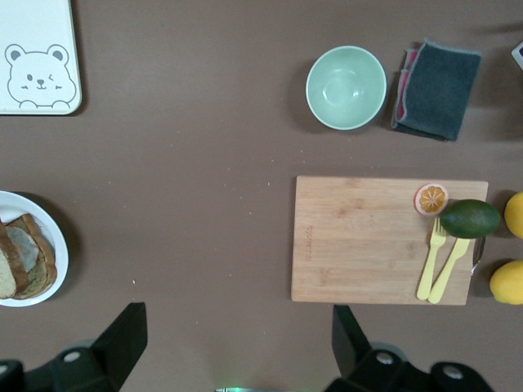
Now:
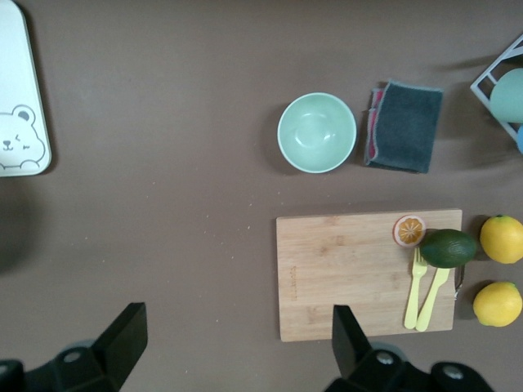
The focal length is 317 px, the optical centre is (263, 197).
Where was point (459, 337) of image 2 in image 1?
[472, 313]
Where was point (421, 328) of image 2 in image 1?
[433, 300]
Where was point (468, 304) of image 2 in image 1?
[485, 281]
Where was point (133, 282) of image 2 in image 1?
[152, 229]
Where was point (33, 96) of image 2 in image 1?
[67, 36]
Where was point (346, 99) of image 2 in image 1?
[379, 56]
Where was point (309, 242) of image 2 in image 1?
[328, 203]
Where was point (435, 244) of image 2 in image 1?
[457, 212]
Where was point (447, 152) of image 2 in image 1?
[478, 121]
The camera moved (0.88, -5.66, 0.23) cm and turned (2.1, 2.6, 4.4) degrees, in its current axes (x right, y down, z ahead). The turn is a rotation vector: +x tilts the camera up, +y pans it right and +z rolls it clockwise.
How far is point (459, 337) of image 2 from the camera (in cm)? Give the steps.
In image 1: (472, 313)
Lens distortion: small
Corrected for the turn = (472, 313) rotated by (-2.1, -2.6, -4.4) degrees = (463, 307)
Shift in y = 307 - 337 = -30 px
Pixels from centre = 307 - 197 = 110 px
Depth = (focal length · move down - pixels from centre · move ahead) / shift = (317 · (-5.66) - 110 · 0.23) / (-30) = (-1794.22 - 25.3) / (-30) = -1819.52 / (-30) = 60.7 cm
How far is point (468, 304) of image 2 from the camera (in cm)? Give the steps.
In image 1: (485, 281)
Lens distortion: small
Corrected for the turn = (485, 281) rotated by (-2.1, -2.6, -4.4) degrees = (472, 274)
Shift in y = 274 - 304 = -30 px
Pixels from centre = 274 - 197 = 77 px
Depth = (focal length · move down - pixels from centre · move ahead) / shift = (317 · (-5.66) - 77 · 0.23) / (-30) = (-1794.22 - 17.71) / (-30) = -1811.93 / (-30) = 60.4 cm
